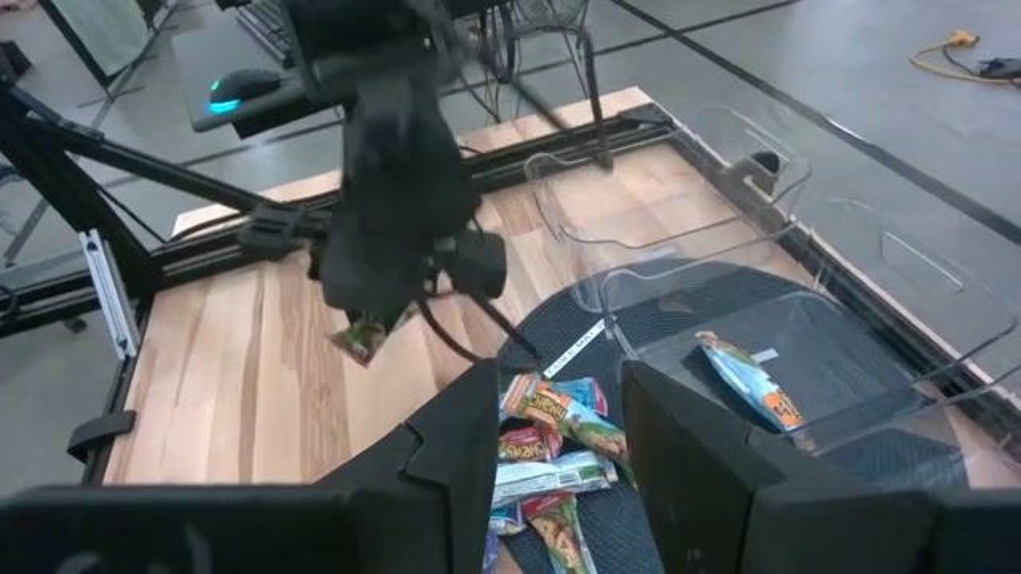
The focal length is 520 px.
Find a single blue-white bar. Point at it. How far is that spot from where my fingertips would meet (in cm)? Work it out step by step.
Where the fingertips would meet: pixel (561, 379), depth ~ 10.9 cm
Single blue-white bar: pixel (745, 380), depth ~ 42.8 cm
Ahead = object depth - fingertip depth = 42.8 - 10.9 = 31.9 cm
Right of the fingertips ~ 18.3 cm
Down from the fingertips ~ 5.5 cm
Straight-line distance = sqrt(ahead**2 + right**2 + down**2) = sqrt(31.9**2 + 18.3**2 + 5.5**2) = 37.2 cm
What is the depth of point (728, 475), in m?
0.063
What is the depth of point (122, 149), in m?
0.559
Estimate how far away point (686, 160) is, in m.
0.706
